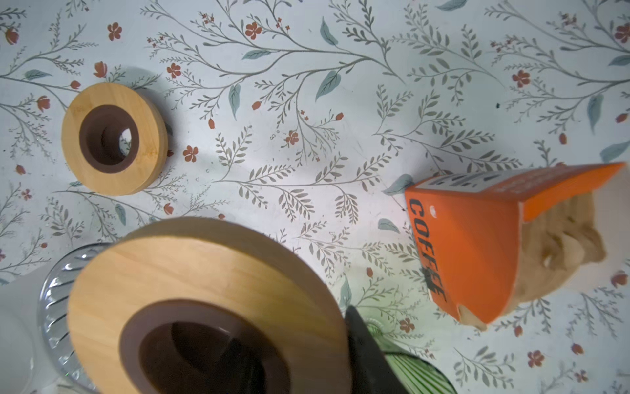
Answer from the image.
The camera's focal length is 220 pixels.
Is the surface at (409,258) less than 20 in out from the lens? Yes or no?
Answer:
yes
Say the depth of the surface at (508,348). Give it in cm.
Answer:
Along the camera's viewing axis, the surface at (508,348) is 22.1 cm out.
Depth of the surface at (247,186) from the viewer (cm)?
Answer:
In this image, the depth of the surface at (247,186) is roughly 23.0 cm.
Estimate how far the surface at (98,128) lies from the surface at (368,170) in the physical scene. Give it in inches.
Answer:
As the crow flies, the surface at (368,170) to the surface at (98,128) is 10.6 in.
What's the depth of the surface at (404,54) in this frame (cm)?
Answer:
The estimated depth of the surface at (404,54) from the camera is 21.3 cm.
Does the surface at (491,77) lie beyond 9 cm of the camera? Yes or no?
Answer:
yes
